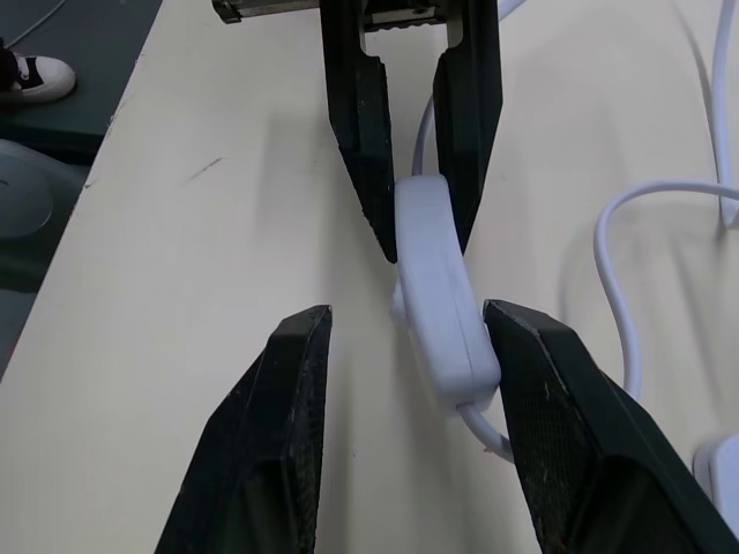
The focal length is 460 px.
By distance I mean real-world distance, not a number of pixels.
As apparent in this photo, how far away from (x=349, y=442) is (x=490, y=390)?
8.3 cm

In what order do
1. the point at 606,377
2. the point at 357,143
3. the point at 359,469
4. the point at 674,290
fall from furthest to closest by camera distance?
1. the point at 674,290
2. the point at 359,469
3. the point at 357,143
4. the point at 606,377

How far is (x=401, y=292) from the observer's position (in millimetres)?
99

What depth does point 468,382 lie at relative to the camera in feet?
0.267

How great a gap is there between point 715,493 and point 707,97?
19.6 cm

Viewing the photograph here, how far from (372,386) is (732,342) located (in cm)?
14.9

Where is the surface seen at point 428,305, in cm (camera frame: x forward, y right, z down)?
(8.9, 1.3, 0.6)

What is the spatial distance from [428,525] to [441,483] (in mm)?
14

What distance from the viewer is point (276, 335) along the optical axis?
0.083 m

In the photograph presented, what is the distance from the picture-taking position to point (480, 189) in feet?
0.378

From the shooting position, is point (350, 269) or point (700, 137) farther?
point (700, 137)

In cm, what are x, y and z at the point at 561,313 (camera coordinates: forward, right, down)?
(17.7, 7.7, 1.4)

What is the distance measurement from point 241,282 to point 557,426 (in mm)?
128

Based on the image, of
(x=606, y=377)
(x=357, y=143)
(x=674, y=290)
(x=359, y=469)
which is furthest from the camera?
(x=674, y=290)

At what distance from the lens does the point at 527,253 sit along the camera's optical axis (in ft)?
0.611

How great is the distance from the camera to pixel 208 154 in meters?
0.189

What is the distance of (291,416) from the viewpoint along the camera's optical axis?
66 millimetres

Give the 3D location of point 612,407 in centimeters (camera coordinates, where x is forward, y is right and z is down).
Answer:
(6.4, 3.5, 1.9)

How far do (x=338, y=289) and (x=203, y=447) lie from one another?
113mm

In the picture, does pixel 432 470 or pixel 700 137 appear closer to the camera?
pixel 432 470

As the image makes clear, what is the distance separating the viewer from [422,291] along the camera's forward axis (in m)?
0.091

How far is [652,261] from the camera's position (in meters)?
0.192

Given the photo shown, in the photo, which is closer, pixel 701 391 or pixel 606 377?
pixel 606 377
